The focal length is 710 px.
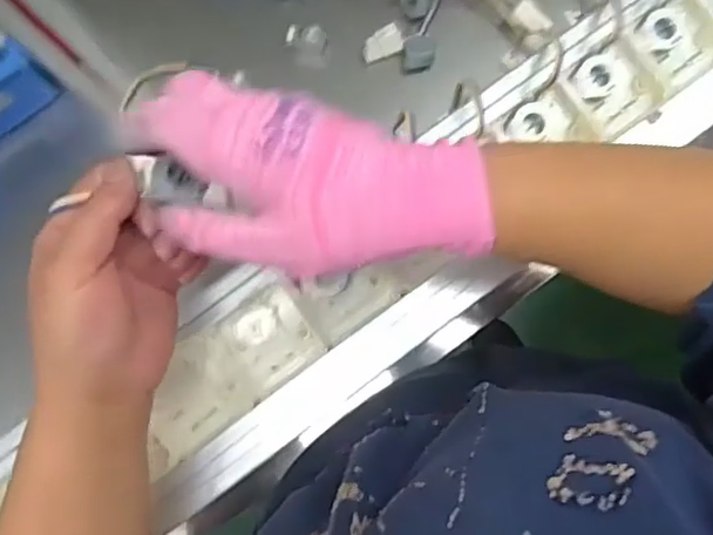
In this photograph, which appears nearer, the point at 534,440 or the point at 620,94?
the point at 534,440

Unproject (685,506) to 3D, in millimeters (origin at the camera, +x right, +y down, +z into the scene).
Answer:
(106, 77, 223)

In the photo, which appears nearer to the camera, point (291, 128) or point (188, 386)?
point (291, 128)

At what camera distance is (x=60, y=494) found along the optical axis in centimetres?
30.9

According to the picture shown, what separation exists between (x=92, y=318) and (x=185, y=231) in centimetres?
5.2

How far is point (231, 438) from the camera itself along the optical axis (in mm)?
428

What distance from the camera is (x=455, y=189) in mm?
296

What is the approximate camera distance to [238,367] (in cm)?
42.2

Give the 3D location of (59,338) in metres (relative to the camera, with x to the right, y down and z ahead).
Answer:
(-0.121, 0.029, 0.298)

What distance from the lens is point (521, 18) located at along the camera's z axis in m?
0.55

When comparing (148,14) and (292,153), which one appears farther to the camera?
(148,14)

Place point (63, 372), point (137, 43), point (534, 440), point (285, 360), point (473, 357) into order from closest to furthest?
point (534, 440) < point (63, 372) < point (285, 360) < point (473, 357) < point (137, 43)

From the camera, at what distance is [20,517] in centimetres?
31.4

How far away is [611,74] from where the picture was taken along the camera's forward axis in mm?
419

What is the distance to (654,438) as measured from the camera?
259 millimetres

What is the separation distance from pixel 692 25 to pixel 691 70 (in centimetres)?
2.8

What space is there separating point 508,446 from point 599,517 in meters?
0.05

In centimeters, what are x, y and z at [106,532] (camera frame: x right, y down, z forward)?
(-11.1, 11.7, 32.3)

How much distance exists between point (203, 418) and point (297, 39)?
0.997 feet

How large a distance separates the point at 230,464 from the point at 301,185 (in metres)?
0.21

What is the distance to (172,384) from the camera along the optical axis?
41.5 cm

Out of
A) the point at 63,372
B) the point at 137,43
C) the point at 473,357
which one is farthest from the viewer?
the point at 137,43

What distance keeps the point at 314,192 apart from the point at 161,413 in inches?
7.60
